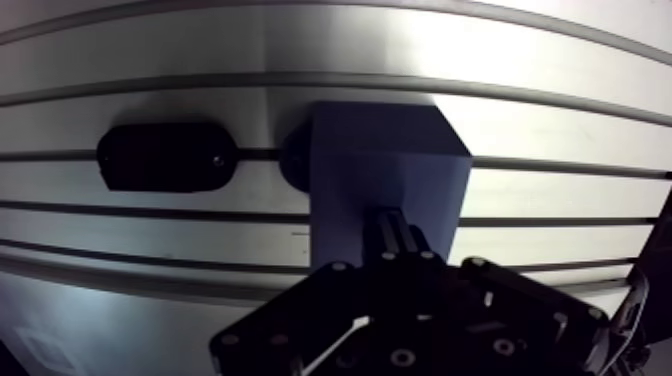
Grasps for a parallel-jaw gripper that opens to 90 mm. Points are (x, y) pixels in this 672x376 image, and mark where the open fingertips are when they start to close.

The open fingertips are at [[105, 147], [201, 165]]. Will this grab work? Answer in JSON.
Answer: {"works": false, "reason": "too_narrow"}

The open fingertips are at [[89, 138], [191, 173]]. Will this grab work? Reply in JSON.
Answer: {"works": false, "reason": "finger_hits_object"}

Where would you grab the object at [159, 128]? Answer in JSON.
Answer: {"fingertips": [[141, 104], [161, 201]]}

